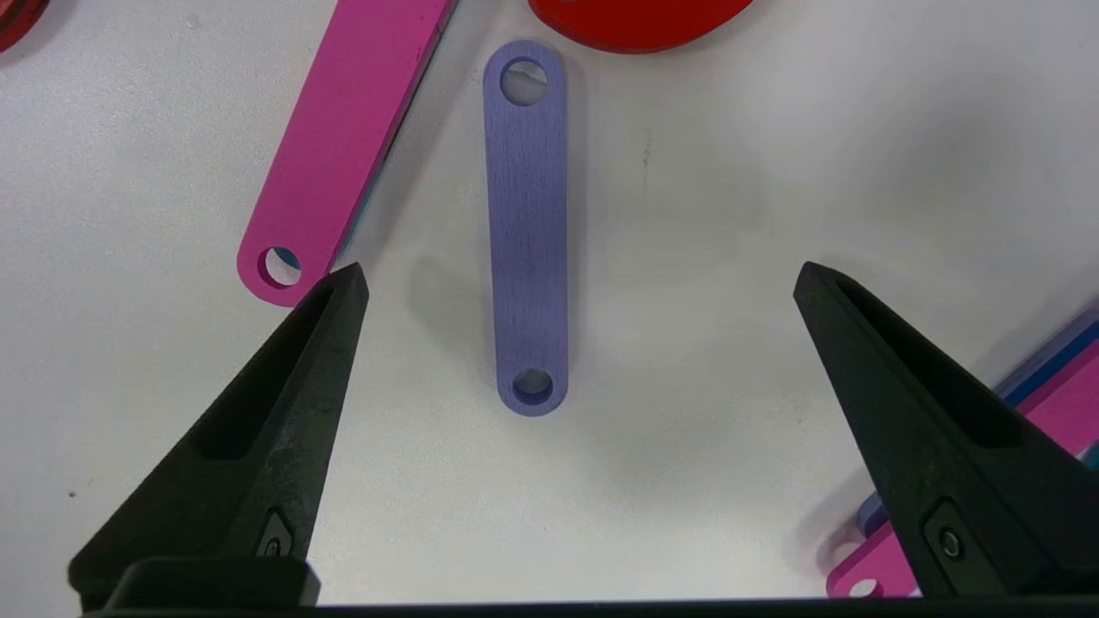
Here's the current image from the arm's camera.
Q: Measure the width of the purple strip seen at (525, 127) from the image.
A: 0.7 in
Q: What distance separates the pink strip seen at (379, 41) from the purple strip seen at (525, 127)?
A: 1.4 in
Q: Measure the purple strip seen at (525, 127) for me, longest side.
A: 3.5 in
